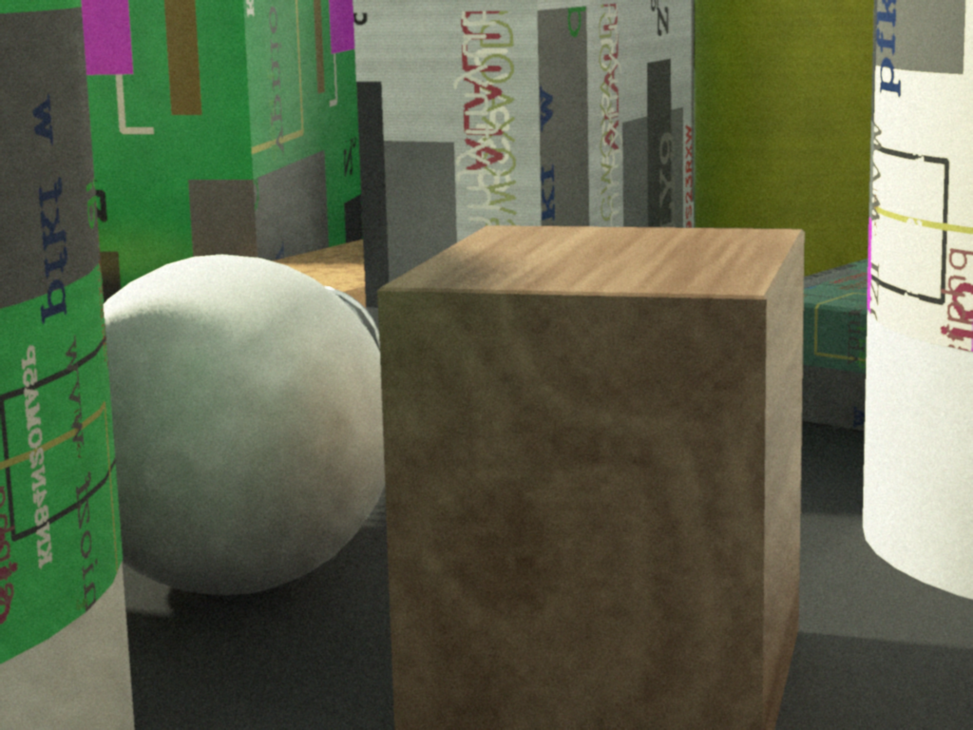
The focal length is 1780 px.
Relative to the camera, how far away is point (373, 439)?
0.28m

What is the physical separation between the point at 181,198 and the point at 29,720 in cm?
25.5

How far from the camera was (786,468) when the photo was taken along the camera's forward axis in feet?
0.79

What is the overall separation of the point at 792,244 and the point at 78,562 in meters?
0.12

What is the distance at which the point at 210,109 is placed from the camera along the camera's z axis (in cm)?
40.2

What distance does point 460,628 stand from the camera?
0.23m

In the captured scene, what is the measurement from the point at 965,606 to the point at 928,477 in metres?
0.02

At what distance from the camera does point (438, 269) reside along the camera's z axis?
0.23 meters

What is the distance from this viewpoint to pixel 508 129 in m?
0.33

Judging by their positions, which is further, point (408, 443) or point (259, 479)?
point (259, 479)

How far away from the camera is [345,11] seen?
0.49 m

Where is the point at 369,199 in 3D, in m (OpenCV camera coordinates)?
(-0.023, -0.032, 0.344)

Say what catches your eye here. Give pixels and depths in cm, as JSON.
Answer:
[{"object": "bulb", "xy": [241, 422], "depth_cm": 26.5}]

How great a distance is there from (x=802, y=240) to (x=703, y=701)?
0.07m

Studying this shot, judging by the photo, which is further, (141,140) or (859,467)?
(141,140)

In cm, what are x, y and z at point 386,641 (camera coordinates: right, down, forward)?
(-1.5, 4.2, 27.2)

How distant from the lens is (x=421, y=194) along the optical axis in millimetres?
339
